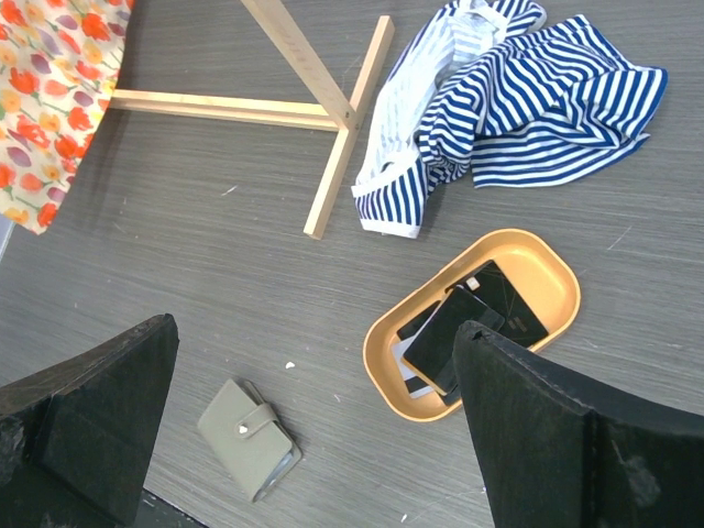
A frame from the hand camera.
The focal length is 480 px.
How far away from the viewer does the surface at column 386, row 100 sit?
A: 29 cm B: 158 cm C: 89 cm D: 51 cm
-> D: 51 cm
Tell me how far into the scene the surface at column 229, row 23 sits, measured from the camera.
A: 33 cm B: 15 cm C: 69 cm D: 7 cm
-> C: 69 cm
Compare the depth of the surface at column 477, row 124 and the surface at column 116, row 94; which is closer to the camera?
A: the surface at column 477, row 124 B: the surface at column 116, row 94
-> A: the surface at column 477, row 124
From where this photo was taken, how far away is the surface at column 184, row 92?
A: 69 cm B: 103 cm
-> A: 69 cm
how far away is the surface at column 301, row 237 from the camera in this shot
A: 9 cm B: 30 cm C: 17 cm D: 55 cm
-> D: 55 cm
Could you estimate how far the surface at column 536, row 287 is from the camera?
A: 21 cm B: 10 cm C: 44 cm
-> C: 44 cm
